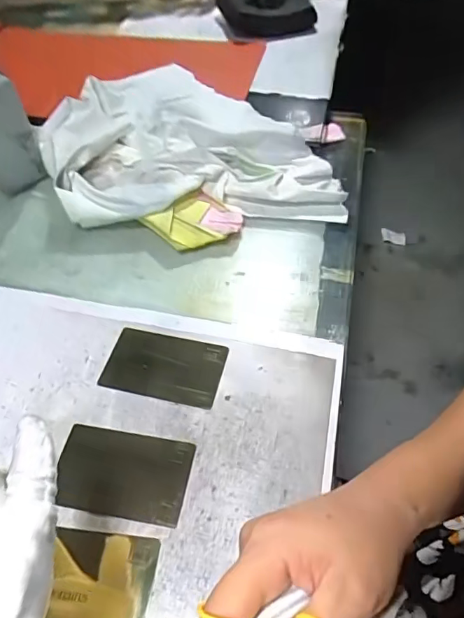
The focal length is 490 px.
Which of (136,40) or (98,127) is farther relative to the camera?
(136,40)

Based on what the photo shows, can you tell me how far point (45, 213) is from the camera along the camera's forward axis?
48.0 centimetres

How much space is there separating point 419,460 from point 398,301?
1.26m

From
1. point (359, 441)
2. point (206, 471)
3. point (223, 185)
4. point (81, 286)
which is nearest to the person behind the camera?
point (206, 471)

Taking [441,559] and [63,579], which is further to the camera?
[441,559]

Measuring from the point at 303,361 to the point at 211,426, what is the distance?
0.269 feet

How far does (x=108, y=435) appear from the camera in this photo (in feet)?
1.06

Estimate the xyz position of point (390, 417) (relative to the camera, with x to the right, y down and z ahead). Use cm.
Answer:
(36.7, 25.1, 113.6)

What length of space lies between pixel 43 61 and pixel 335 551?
2.787ft

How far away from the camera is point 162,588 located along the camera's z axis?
264 millimetres

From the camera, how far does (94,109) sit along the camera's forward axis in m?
0.52

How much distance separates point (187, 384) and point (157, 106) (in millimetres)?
344

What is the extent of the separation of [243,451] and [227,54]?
1.915 ft

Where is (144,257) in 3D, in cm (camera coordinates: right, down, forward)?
(-7.9, -4.6, 43.8)

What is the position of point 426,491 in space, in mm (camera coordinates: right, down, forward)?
(99, 93, 249)

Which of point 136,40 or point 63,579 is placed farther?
point 136,40

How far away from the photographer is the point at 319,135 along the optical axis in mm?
536

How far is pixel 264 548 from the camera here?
21.1 cm

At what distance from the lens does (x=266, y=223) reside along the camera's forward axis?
0.47 meters

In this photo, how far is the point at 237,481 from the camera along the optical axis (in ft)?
0.98

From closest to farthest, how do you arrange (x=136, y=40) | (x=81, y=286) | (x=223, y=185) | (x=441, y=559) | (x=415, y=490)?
(x=415, y=490), (x=441, y=559), (x=81, y=286), (x=223, y=185), (x=136, y=40)

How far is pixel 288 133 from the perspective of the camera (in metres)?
0.51

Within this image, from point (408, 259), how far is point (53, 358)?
4.458ft
